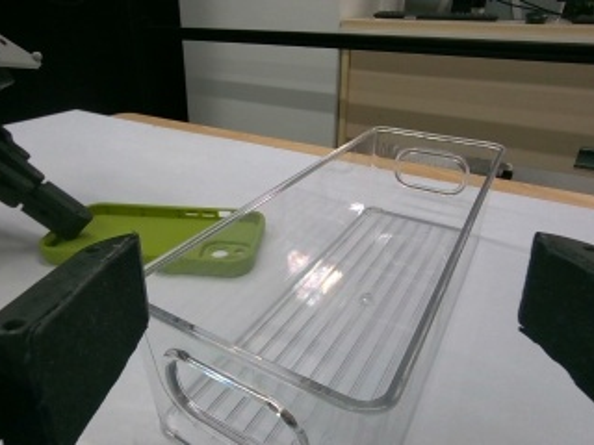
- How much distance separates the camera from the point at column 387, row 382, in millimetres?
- Around 190 millimetres
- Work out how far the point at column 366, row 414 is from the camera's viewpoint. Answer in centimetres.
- Around 9.6 centimetres
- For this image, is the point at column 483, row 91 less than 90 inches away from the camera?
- Yes
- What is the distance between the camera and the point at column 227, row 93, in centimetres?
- Around 176.3 centimetres
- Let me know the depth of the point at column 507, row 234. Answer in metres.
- Around 0.318 metres
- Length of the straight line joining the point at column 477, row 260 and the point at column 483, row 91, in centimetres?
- Around 120.8 centimetres
